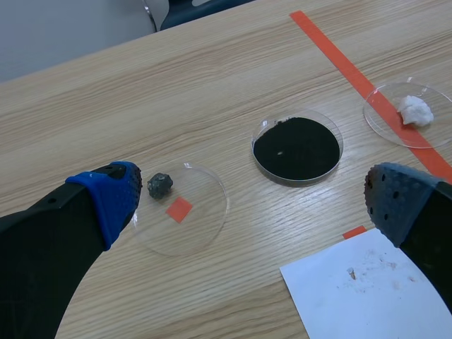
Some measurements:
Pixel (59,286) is 16.3 cm above the tabletop.
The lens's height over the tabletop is 23.4 cm.
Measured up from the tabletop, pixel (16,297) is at 17.5 cm.
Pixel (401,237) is 14.4 cm above the tabletop.
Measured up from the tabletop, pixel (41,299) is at 16.7 cm.
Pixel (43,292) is 16.8 cm above the tabletop.
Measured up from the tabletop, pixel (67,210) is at 17.1 cm.
